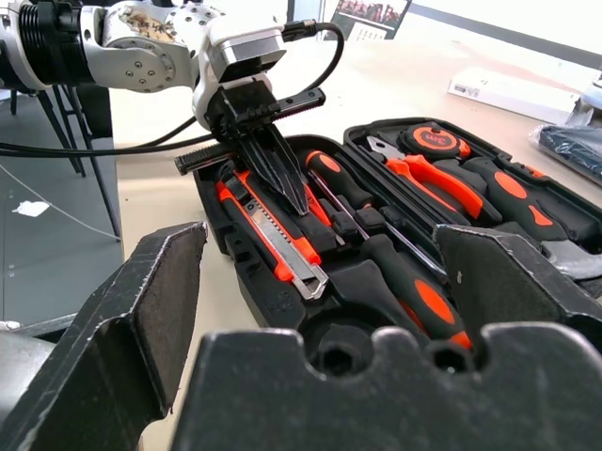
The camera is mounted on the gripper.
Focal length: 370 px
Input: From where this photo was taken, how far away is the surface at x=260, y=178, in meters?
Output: Roughly 0.266 m.
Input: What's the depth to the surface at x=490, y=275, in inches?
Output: Roughly 3.0 in.
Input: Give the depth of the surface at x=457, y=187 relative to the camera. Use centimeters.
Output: Roughly 29.7 cm.
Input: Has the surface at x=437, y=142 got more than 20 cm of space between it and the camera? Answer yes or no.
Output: Yes.
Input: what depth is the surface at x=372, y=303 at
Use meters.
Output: Roughly 0.210 m.
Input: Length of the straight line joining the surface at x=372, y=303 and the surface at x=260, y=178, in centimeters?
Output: Roughly 11.8 cm.
